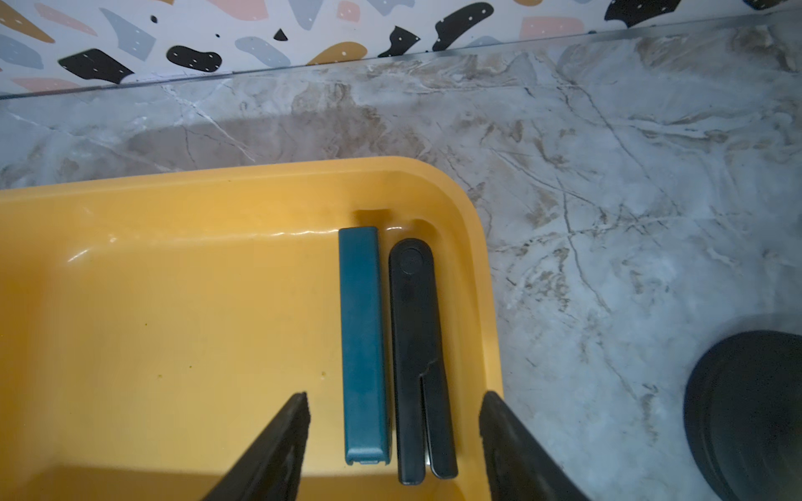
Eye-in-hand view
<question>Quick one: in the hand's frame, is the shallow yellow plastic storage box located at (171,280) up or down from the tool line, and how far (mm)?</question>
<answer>down: 36 millimetres</answer>
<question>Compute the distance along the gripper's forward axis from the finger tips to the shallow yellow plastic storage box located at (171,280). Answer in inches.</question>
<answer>approximately 5.1 inches</answer>
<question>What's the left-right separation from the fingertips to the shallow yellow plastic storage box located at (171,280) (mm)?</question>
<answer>left: 185 millimetres</answer>
